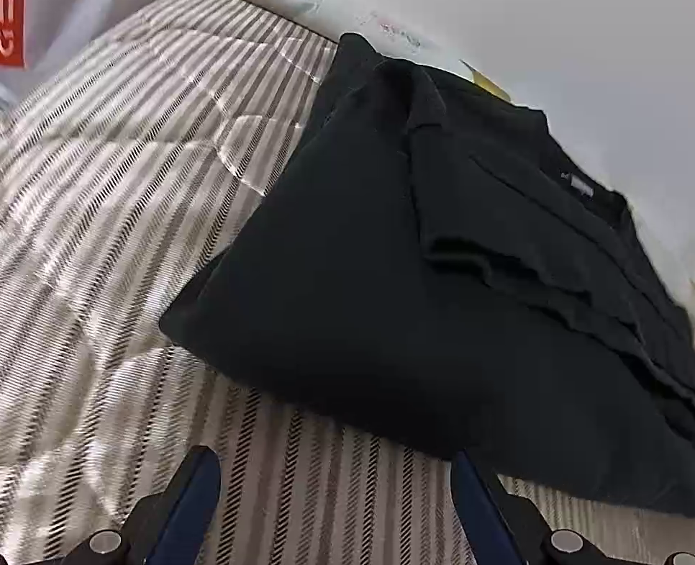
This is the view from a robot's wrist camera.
depth reading for pixel [328, 487]:
5.1 in
camera-to-pixel [31, 434] distance:
3.6 in
shallower of pixel [533, 556] and pixel [257, 434]:
Pixel [533, 556]
farther one between pixel [114, 538] and pixel [309, 483]:
Pixel [309, 483]
pixel [434, 527] camera distance:
5.5 in
